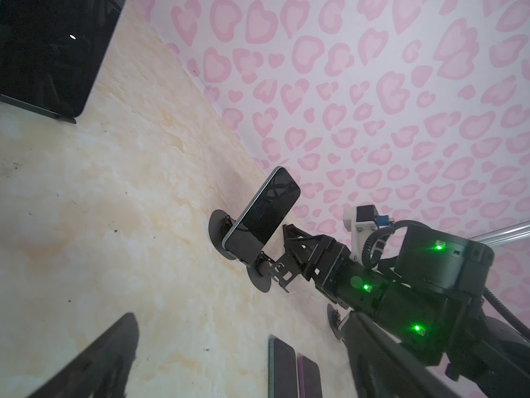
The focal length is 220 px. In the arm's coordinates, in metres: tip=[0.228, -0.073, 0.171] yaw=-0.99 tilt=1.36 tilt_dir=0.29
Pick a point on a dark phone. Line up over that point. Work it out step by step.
Dark phone: at (306, 376)
Going straight down, the gripper lands at: (66, 371)
Gap right in the picture: about 0.383 m
Gap up in the picture: about 0.026 m (measured parallel to the ground, though from here the point appears below the landing spot)
Picture right, in the arm's axes = (cos(yaw), sin(yaw)) = (cos(-0.99), sin(-0.99)) = (0.549, -0.836)
Picture up, in the arm's axes = (-sin(yaw), cos(yaw)) = (0.836, 0.549)
Move = gap right * picture right + gap up * picture up = 0.383 * (0.549, -0.836) + 0.026 * (0.836, 0.549) = (0.232, -0.306) m
New position = tip + move = (0.228, -0.073) + (0.232, -0.306) = (0.460, -0.379) m
Distance to move = sqrt(0.232^2 + (-0.306)^2) = 0.384 m
Lined up to begin with (within 0.02 m)? 0.384 >= 0.02, so no
